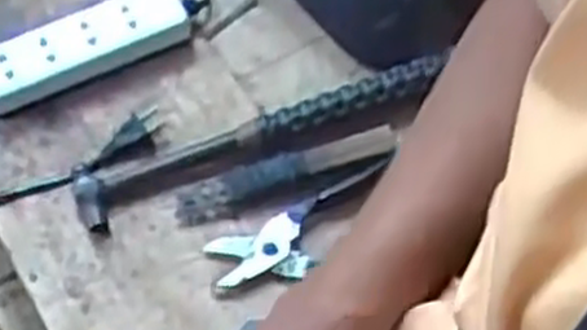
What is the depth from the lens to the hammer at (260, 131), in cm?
76.6
